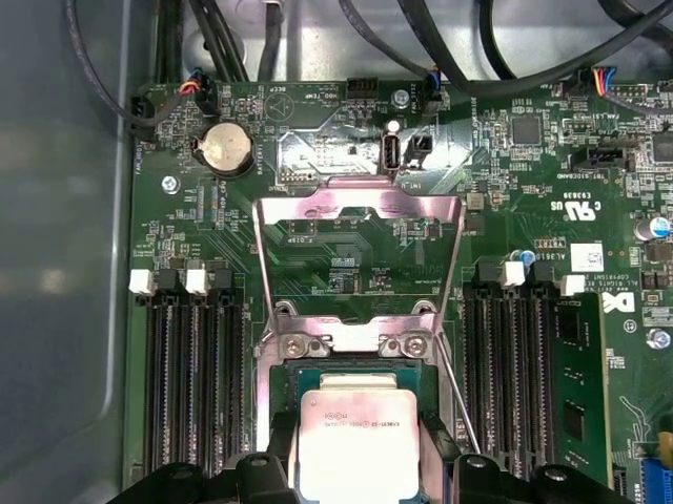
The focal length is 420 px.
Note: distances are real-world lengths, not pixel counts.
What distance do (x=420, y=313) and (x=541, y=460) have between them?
7.2cm

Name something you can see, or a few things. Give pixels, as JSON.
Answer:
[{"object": "cpu cover", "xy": [358, 201]}]

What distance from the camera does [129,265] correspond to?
0.168 metres

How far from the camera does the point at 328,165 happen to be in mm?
171

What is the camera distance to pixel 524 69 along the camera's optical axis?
18.7cm

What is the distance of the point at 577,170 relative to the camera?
0.558 ft

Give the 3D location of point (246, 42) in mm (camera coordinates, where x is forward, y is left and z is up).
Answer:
(193, 41, 100)

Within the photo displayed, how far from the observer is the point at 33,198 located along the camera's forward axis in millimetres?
119

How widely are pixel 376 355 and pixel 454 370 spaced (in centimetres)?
3.1

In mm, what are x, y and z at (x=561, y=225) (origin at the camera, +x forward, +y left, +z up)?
(168, -92, 13)

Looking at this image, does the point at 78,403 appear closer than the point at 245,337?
Yes

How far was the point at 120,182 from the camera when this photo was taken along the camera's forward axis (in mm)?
165

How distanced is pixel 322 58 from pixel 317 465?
0.170 meters

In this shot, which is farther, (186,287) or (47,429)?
(186,287)

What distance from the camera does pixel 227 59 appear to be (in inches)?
7.31

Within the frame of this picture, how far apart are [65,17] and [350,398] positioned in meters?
0.161

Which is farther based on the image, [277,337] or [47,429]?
[277,337]

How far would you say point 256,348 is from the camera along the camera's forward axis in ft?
0.532
